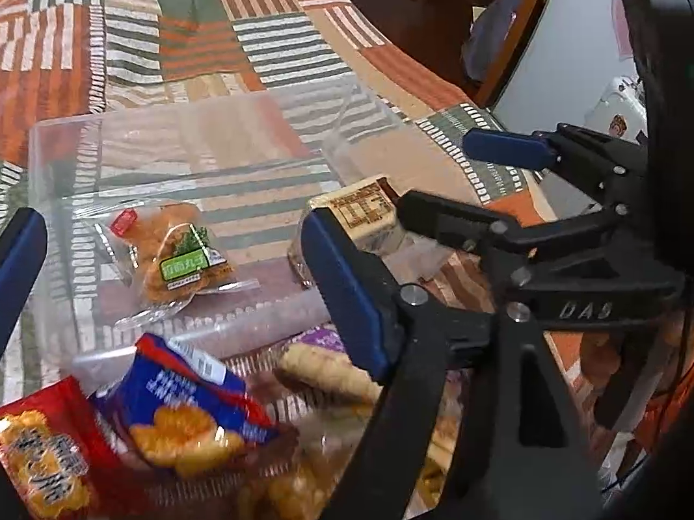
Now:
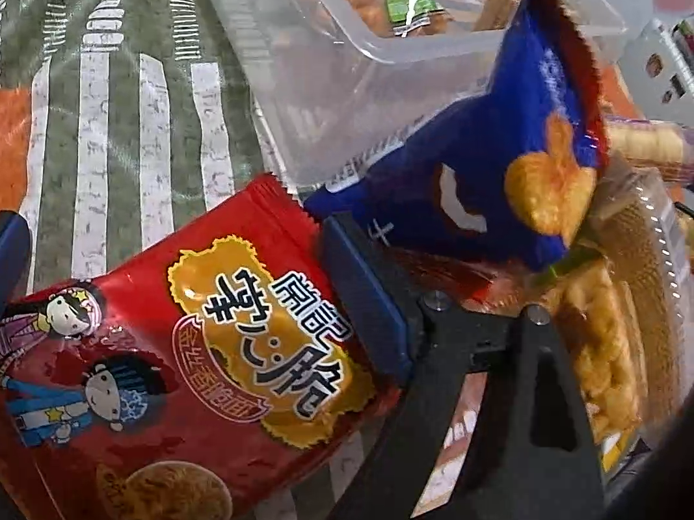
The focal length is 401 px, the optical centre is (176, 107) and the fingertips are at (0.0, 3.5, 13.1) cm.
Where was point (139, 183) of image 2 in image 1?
[4, 370]
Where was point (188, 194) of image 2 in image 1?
[32, 379]
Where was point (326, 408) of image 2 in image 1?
[60, 502]
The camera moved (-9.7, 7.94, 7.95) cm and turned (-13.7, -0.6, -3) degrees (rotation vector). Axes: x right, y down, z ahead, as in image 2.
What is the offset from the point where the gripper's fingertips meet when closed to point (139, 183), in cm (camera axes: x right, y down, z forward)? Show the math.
Match in image 1: (4, 370)
Lens distortion: too large to triangulate
Depth ~ 14.2 cm
Right of the camera = (x - centre x) * depth / focal length = (139 - 176) * 14.2 / 401 = -1.3 cm
Down from the camera = (y - centre y) * depth / focal length = (183 - 107) * 14.2 / 401 = 2.7 cm
Offset = (right, down, depth) - fingertips = (-1.3, 2.7, 14.2) - (0.0, 3.5, 13.1) = (-1.3, -0.8, 1.1) cm
Between the fingers? maybe
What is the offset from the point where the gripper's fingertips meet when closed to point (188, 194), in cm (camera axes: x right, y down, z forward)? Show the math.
Match in image 1: (32, 379)
Lens distortion: too large to triangulate
Depth ~ 14.3 cm
Right of the camera = (x - centre x) * depth / focal length = (188 - 176) * 14.3 / 401 = 0.4 cm
Down from the camera = (y - centre y) * depth / focal length = (194 - 107) * 14.3 / 401 = 3.1 cm
Offset = (right, down, depth) - fingertips = (0.4, 3.1, 14.3) - (0.0, 3.5, 13.1) = (0.4, -0.4, 1.2) cm
Between the fingers? maybe
